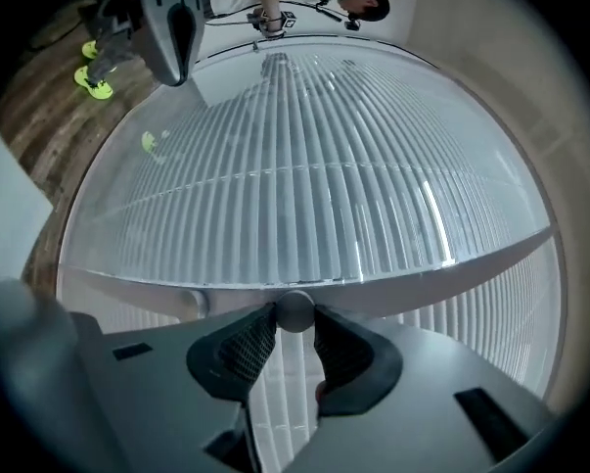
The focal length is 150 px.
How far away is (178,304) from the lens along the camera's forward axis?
12.8 centimetres

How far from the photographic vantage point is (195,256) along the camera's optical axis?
165mm

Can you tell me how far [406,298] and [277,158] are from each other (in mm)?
233

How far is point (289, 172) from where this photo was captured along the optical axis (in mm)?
191

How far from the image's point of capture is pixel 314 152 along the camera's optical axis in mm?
199

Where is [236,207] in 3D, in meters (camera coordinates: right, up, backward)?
(-0.076, 0.038, -0.182)

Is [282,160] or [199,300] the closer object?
[199,300]

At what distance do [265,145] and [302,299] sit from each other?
0.736 ft

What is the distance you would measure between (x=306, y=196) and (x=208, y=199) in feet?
0.452

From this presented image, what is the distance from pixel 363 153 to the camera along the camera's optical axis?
0.635ft

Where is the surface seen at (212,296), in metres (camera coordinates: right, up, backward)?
(-0.080, -0.059, -0.128)

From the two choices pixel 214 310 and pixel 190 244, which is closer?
pixel 214 310

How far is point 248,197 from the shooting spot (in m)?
0.185

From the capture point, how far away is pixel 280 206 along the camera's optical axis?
0.177 meters

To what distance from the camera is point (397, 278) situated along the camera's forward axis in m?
0.121

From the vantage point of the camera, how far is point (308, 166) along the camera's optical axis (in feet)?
0.630

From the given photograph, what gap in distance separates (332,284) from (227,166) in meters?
0.217

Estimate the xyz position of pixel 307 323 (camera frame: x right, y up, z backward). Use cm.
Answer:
(1.0, -6.9, -10.8)

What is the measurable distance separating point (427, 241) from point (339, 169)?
5.82 inches

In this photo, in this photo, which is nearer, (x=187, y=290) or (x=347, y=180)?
(x=187, y=290)

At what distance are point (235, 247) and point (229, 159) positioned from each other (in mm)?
147
